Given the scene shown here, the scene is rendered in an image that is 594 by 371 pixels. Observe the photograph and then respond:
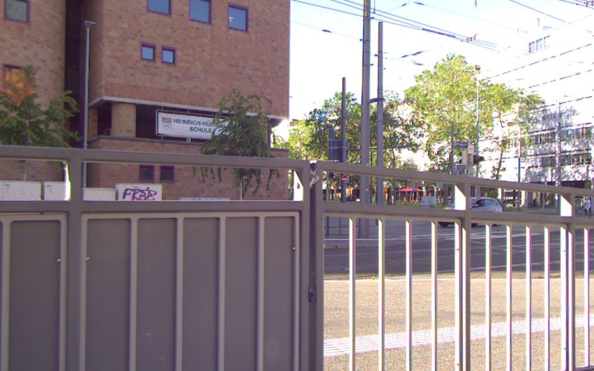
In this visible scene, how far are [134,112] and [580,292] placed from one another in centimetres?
3242

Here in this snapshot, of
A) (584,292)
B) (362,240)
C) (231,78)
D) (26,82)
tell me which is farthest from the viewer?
(231,78)

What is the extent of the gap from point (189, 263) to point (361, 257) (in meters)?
3.70

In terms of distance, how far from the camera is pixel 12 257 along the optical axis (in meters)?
9.94

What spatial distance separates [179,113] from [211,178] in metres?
4.18

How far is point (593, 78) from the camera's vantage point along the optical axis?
6720 centimetres

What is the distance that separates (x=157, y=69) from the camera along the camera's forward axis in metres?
30.2

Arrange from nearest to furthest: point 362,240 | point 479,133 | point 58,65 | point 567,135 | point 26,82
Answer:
1. point 362,240
2. point 26,82
3. point 58,65
4. point 479,133
5. point 567,135

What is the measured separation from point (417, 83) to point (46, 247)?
228 feet

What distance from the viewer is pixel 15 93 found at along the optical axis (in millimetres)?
20765

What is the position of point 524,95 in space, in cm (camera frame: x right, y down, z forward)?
(2738, -1040, 6326)

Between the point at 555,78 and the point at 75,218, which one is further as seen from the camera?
the point at 555,78

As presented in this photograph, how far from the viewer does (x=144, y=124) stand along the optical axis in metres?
37.8

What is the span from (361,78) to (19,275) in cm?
1289

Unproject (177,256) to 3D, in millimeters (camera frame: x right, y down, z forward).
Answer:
(-2553, 1457, 11167)

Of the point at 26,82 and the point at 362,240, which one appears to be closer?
the point at 362,240

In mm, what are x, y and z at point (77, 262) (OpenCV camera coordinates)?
(-4231, 1419, 10067)

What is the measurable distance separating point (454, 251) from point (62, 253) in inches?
353

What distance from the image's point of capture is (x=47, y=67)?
27652 millimetres

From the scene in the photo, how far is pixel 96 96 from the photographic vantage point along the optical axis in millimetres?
28872

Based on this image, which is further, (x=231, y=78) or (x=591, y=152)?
(x=591, y=152)

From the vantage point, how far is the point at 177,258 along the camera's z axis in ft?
36.1

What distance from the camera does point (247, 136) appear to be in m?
26.3
